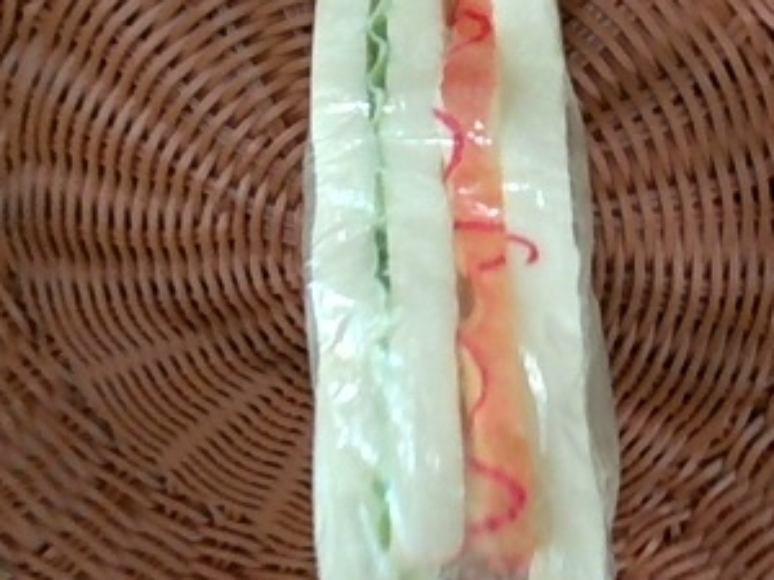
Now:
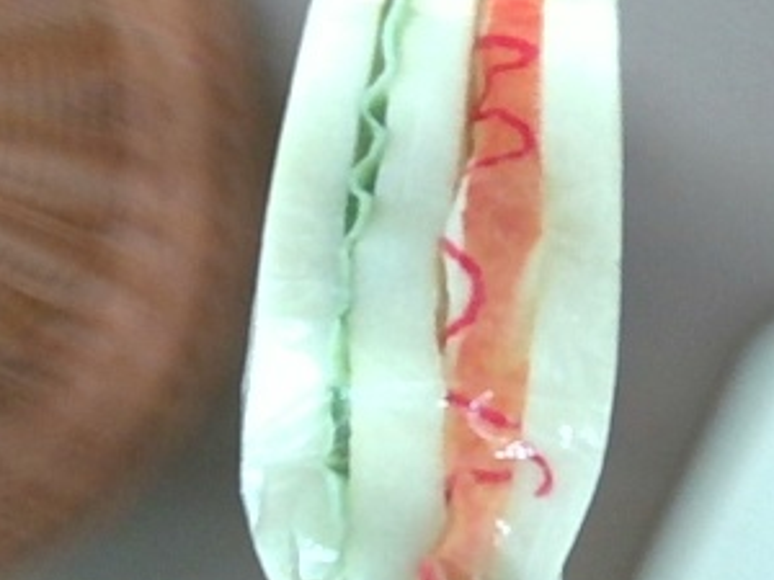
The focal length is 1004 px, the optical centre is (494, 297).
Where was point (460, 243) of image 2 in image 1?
moved
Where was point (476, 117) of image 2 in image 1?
moved
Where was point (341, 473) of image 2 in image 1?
moved
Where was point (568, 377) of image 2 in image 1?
moved
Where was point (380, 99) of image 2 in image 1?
moved
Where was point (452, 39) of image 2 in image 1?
moved
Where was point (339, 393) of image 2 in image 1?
moved
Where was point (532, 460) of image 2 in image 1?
moved
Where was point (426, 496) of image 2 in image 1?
moved
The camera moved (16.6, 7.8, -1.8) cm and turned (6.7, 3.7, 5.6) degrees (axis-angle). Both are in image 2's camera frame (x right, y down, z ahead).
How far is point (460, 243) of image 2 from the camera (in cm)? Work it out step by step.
Same point in image 1: it moved, so can't triangulate
Depth by eye ≈ 12.4 cm
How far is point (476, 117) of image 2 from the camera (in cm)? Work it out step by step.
Same point in image 1: it moved, so can't triangulate
Depth by eye ≈ 12.9 cm
